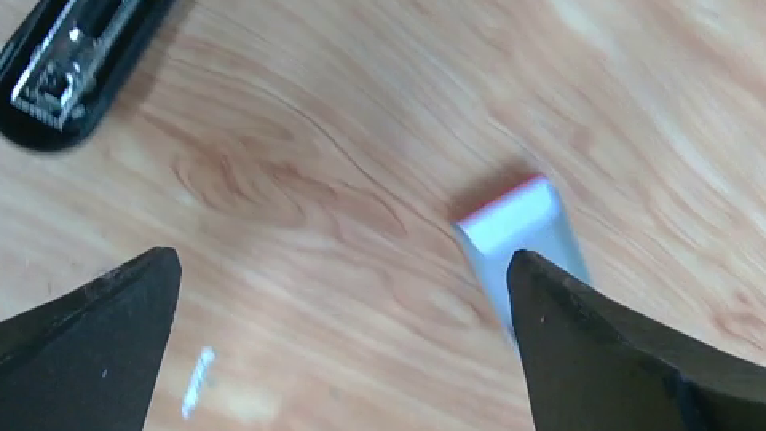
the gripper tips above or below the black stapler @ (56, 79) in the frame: below
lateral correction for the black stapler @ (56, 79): left
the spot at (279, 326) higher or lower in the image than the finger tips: lower
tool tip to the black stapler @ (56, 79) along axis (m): 0.035
